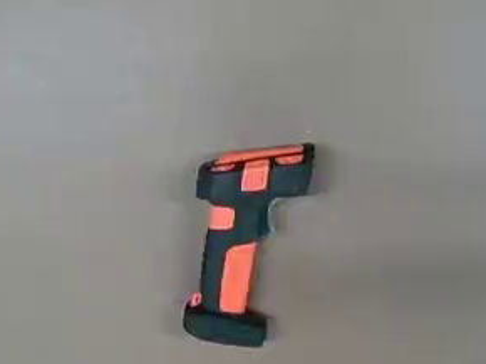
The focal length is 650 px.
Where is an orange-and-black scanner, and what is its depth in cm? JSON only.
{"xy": [247, 182], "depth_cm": 56.9}
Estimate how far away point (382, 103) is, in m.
0.597
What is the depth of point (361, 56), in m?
0.591
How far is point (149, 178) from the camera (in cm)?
61.4
